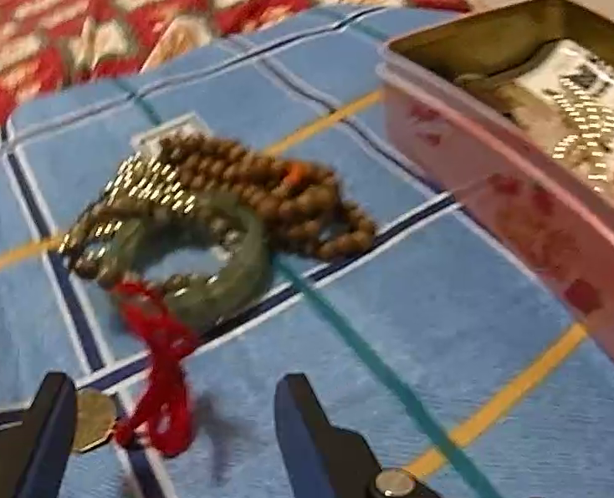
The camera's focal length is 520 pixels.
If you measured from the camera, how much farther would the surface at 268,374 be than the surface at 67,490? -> 0.031 metres
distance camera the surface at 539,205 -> 0.164 metres
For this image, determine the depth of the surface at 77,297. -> 0.181 metres
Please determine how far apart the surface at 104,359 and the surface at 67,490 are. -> 0.049 metres
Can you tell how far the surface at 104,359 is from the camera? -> 0.161 metres
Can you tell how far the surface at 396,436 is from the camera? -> 0.139 metres
